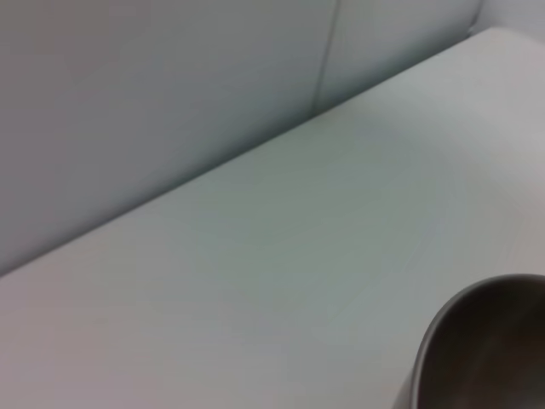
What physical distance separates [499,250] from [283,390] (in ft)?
0.709

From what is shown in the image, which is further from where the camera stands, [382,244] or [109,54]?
[382,244]

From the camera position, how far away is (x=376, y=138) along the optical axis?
0.504 m

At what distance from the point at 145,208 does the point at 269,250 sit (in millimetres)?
103

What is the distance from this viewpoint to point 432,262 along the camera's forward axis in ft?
1.297

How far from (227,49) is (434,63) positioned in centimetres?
33.5

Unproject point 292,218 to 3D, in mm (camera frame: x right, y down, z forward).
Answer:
(21, 9, 414)

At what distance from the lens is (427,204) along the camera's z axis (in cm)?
44.2

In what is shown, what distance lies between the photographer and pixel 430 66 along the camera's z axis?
2.050ft

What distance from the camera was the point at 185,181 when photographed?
44.7 centimetres

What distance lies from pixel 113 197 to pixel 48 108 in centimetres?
9.9

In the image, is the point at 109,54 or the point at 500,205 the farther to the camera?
the point at 500,205

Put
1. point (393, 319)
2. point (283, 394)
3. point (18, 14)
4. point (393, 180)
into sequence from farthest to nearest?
point (393, 180) > point (393, 319) > point (283, 394) > point (18, 14)

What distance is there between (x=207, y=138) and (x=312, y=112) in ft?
0.500

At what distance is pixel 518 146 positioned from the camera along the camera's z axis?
523 mm

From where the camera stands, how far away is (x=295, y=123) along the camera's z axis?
0.531m

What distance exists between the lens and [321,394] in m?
0.309

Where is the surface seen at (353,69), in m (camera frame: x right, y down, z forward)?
(0.095, -0.149, 0.566)

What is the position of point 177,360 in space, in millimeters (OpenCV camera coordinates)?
(-54, 93, 316)

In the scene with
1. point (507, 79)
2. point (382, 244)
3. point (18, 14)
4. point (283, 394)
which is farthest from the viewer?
point (507, 79)

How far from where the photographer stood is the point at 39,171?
13.04 inches

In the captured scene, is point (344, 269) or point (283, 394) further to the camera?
point (344, 269)

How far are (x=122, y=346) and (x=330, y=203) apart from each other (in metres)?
0.201
